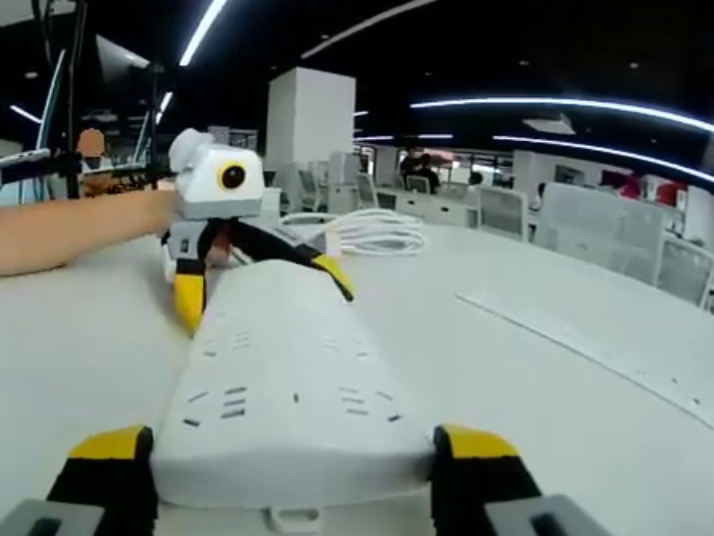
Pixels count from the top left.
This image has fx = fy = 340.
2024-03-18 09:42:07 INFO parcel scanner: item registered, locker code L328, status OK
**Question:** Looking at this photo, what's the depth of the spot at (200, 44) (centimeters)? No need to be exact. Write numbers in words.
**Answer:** Three hundred twenty-eight centimetres.

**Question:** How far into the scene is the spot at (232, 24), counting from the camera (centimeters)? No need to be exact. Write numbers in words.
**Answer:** Three hundred six centimetres.

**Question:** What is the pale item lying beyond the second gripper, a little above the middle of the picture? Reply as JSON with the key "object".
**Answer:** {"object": "coiled white cable"}

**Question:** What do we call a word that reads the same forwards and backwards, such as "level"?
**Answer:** It is called a palindrome.

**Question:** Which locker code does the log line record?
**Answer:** L328

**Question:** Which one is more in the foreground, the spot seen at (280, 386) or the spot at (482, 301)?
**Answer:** The spot seen at (280, 386).

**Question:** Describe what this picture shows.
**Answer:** In an office with rows of desks and mesh chairs, black and yellow gripper fingers hold a slotted white object over a white surface, while a person's arm reaches in with a second gripper.

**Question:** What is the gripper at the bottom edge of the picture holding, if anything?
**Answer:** A white plastic object with slots

